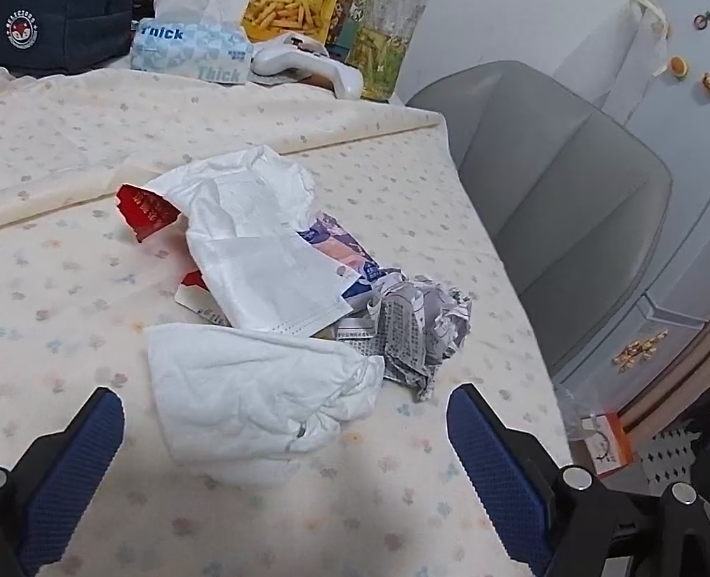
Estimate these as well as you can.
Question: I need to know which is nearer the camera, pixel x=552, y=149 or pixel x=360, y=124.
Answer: pixel x=360, y=124

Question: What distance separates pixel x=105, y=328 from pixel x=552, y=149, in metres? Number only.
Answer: 0.670

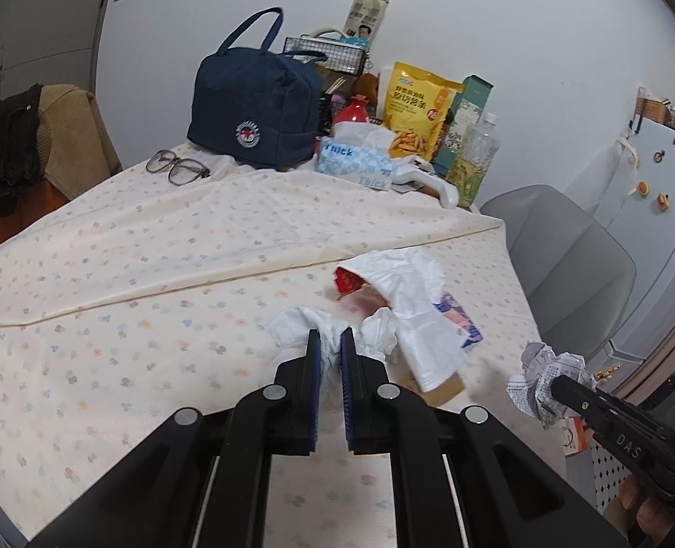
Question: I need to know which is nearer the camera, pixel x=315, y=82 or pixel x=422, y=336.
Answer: pixel x=422, y=336

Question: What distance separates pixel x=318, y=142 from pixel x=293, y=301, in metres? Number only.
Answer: 0.384

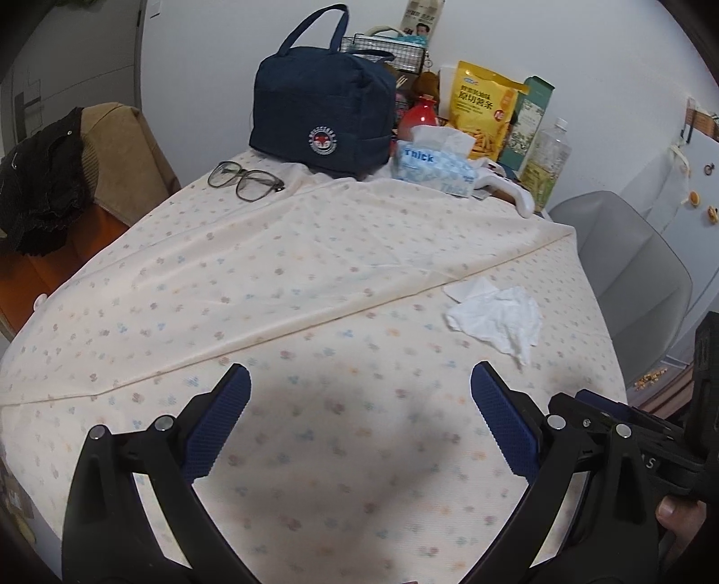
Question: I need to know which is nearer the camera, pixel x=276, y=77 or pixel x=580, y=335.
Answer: pixel x=580, y=335

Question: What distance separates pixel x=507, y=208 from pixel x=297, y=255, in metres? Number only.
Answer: 0.419

